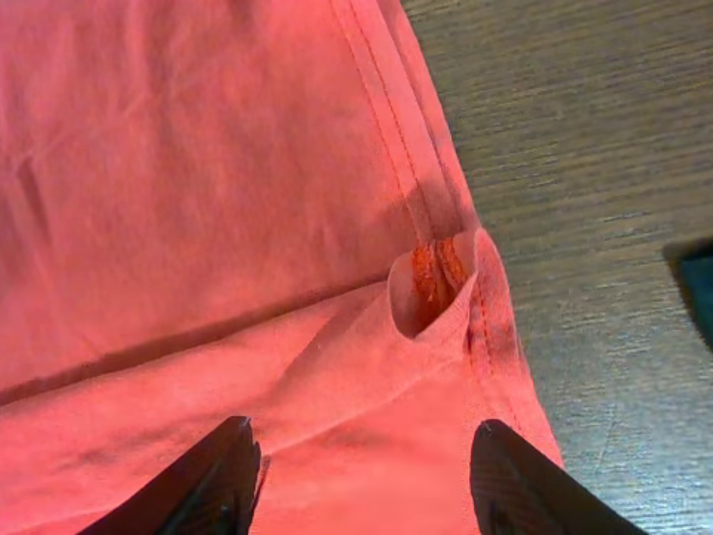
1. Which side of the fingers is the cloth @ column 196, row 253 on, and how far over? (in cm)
6.3 cm left.
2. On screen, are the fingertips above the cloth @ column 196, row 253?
No.
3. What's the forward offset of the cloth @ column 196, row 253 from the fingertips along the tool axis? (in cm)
Approx. 9.4 cm.
